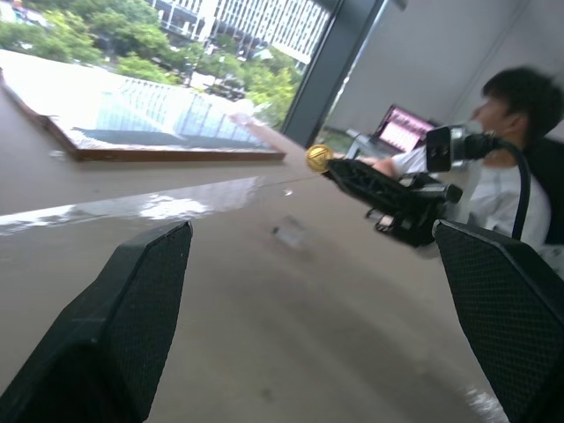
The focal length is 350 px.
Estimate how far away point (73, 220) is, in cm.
27.2
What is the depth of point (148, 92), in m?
0.629
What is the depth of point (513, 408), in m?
0.066
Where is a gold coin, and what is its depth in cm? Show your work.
Pixel: (318, 154)
Edge pixels: (312, 170), (323, 145)
Apparent span = √((323 - 312)² + (170 - 145)²) = 27 px
Physical span ≈ 2.5 cm
Distance = focal length · physical span / apparent span = 350 · 2.5 / 27 = 32.4 cm
